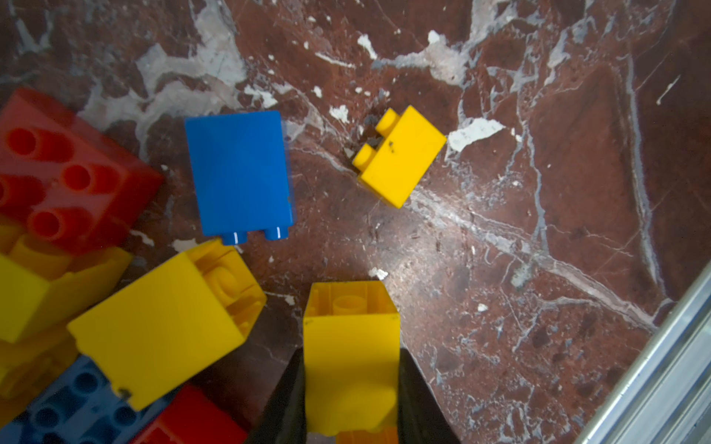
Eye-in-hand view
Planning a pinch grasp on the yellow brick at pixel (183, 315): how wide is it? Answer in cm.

About 3.2 centimetres.

